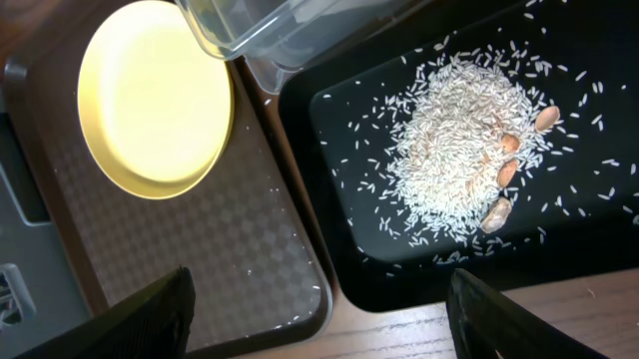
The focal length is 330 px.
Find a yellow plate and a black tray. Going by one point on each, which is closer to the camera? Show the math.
Yellow plate: pixel (156, 93), depth ≈ 32.2 cm
Black tray: pixel (391, 277), depth ≈ 26.9 cm
Compare the depths: 26.9 < 32.2
Closer: black tray
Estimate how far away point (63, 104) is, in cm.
36.7
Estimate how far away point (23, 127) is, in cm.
38.8
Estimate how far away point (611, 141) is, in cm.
21.0
